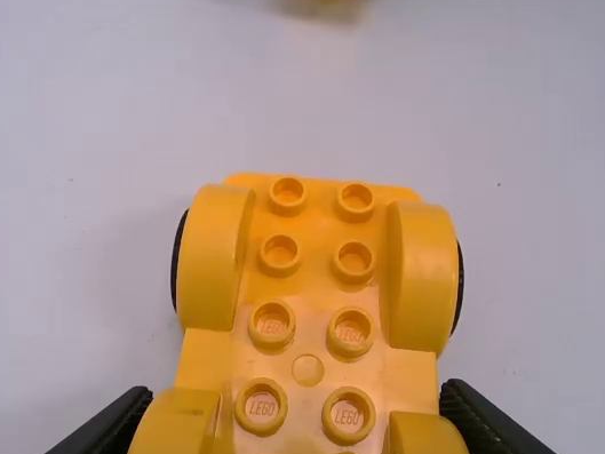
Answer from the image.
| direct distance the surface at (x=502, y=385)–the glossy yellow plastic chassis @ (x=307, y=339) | 5.6 cm. |
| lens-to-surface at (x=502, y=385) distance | 10.7 cm. |
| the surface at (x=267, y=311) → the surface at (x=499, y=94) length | 12.5 cm. |
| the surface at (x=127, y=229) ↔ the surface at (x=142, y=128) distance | 3.6 cm. |
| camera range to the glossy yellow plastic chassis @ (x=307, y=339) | 8.5 cm. |
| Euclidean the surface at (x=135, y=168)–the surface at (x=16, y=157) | 3.5 cm. |
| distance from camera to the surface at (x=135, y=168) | 13.1 cm. |
